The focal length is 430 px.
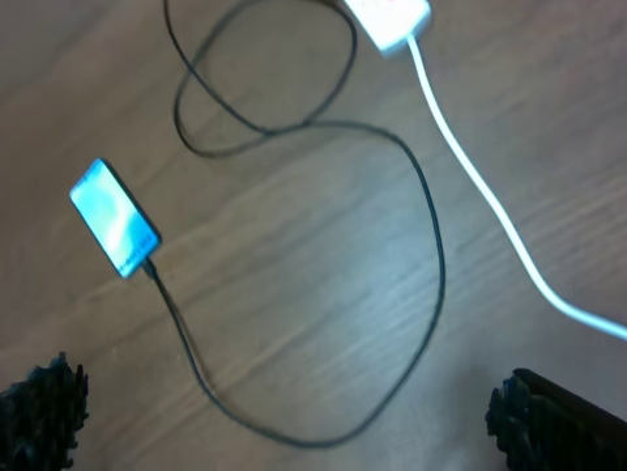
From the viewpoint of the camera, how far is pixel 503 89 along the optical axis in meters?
0.42

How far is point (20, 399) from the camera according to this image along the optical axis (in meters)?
0.07

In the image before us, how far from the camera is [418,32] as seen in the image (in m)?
0.45

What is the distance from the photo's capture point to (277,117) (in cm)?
49.3

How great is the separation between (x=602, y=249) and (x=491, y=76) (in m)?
0.19

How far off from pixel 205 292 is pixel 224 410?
0.13m

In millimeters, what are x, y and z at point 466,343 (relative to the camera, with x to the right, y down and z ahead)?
(143, 101, 400)

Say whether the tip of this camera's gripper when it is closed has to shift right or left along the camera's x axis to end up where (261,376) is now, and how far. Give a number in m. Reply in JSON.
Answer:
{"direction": "left", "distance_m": 0.053}

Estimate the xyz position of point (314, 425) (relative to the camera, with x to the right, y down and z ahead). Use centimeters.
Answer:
(0.0, 19.5, 43.5)

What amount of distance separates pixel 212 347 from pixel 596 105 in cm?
45.7

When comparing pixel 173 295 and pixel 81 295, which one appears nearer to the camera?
pixel 173 295

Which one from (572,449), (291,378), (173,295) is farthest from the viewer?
(173,295)

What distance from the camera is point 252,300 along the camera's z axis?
474 millimetres

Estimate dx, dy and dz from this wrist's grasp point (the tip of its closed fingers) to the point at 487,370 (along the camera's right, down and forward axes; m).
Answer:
(0.162, 0.089, 0.296)

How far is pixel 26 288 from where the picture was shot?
23.15 inches

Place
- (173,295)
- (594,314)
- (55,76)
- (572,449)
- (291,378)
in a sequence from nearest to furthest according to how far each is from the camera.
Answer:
(572,449) < (594,314) < (291,378) < (173,295) < (55,76)

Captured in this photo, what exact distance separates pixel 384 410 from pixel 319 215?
20.7cm

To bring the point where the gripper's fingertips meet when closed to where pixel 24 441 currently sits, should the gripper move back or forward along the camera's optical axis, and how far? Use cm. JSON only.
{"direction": "back", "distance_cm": 2.2}

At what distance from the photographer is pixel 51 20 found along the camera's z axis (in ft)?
2.10

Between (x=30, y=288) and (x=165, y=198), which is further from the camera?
(x=30, y=288)

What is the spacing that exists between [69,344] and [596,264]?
0.61 metres

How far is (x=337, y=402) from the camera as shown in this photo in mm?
430

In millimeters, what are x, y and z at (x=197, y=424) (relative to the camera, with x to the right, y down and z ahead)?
(-132, 215, 476)

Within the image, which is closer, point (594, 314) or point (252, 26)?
point (594, 314)

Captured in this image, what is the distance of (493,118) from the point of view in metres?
0.42

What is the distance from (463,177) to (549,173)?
0.246ft

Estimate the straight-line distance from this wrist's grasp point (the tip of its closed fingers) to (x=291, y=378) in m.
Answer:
0.37
